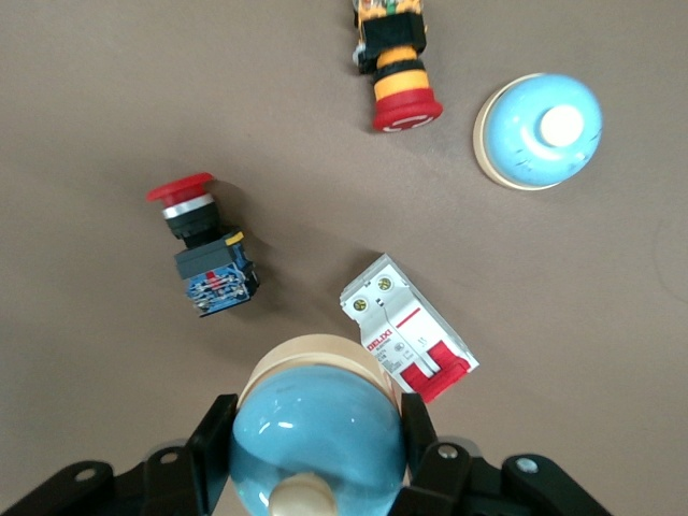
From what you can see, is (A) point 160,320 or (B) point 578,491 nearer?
(B) point 578,491

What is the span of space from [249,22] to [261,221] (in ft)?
0.375

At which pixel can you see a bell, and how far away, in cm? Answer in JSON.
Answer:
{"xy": [318, 431], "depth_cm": 12.2}

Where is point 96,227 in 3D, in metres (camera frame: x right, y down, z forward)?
(-0.158, -0.020, 0.261)

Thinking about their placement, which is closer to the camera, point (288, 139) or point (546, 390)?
point (288, 139)

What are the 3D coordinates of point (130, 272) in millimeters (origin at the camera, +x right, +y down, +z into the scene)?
(-139, 8, 266)

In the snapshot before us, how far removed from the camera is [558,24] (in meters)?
0.232

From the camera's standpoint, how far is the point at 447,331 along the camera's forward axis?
20.6 centimetres

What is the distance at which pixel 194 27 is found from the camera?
0.775 feet

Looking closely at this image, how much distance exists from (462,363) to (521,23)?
191mm

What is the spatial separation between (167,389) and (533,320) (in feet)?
0.814

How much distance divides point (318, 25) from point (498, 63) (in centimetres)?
10.5

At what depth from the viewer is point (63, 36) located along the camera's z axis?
23.9cm

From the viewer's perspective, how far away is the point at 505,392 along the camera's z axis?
0.908ft

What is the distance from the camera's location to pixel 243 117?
24.6 centimetres

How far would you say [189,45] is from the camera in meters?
0.238

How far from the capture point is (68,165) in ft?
0.831

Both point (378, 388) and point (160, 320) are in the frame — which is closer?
point (378, 388)
